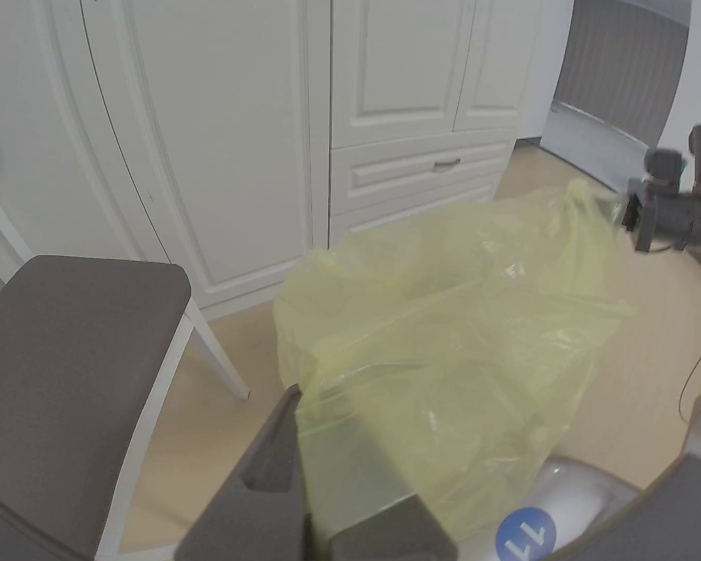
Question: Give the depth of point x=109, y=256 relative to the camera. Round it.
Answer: 43 centimetres

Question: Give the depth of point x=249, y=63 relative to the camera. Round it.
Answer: 34 centimetres

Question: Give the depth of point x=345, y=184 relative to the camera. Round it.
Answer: 63 centimetres

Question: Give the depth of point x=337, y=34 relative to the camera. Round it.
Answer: 37 centimetres

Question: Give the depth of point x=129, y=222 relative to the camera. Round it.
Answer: 41 centimetres

